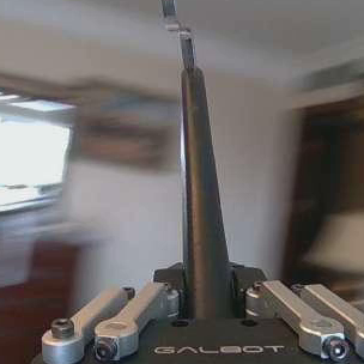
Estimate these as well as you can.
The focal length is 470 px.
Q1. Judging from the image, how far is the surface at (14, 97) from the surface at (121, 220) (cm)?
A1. 116.4

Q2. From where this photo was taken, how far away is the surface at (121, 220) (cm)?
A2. 354.1

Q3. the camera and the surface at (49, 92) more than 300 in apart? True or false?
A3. False.

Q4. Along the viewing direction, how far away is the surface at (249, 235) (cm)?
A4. 400.0

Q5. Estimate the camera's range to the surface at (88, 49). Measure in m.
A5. 3.414

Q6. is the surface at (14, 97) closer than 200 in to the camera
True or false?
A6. True.

